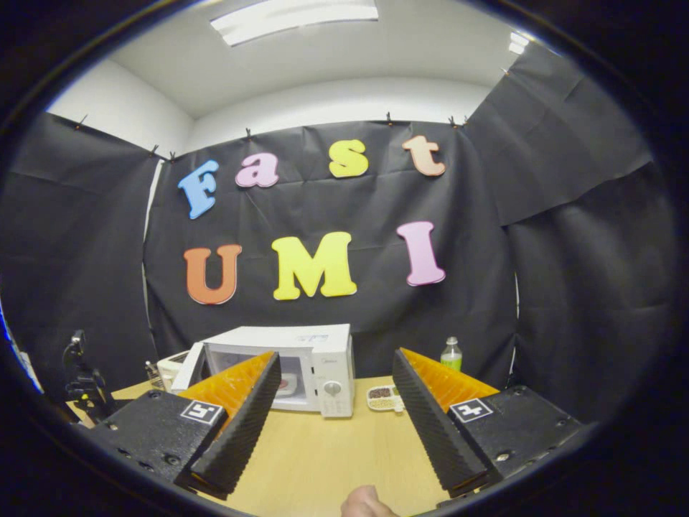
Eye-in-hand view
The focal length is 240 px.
Question: How far from the camera would you say the surface at (456, 129) is?
Answer: 105.1cm

Question: Determine whether the surface at (324, 285) is positioned at a distance of less than 70cm from the camera. Answer yes or no.
Answer: no

Question: Could you tell me how far apart the surface at (324, 285) and the surface at (225, 335) really are?
Answer: 45.5cm

Question: Along the viewing direction, how far away is the surface at (225, 335)?
Answer: 62.6cm

Question: Estimate depth: the surface at (258, 283).
Answer: 92.5cm

